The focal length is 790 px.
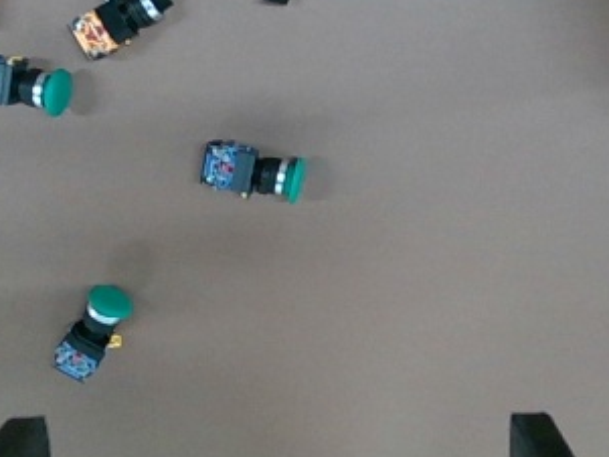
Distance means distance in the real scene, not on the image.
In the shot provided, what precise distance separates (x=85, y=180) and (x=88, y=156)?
0.069 ft

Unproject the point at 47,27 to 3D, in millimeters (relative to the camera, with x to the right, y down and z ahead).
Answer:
(-206, -162, 621)

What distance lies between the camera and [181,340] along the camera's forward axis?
0.696 metres

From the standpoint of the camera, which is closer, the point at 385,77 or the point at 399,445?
the point at 385,77

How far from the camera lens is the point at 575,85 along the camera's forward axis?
0.614m

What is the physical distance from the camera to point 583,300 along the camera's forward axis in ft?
2.191

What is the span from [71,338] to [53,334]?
0.035 m

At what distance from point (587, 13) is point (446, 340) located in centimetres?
29.8

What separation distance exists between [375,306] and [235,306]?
119 millimetres

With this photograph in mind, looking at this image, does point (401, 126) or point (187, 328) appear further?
point (187, 328)

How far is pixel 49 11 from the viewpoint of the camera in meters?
0.617

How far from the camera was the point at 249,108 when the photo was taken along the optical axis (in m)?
0.633

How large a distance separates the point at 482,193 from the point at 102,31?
33.0 centimetres

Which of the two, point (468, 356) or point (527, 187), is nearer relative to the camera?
point (527, 187)

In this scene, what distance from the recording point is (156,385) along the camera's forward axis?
709mm

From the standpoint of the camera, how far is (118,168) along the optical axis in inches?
25.71

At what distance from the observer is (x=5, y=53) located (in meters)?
0.629

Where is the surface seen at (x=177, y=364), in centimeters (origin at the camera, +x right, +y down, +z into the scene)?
(-11.0, 11.7, 70.3)

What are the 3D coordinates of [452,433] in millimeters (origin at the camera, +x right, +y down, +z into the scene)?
(131, 180, 710)

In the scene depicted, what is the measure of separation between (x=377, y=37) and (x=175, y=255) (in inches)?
9.81

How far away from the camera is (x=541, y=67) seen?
24.07 inches
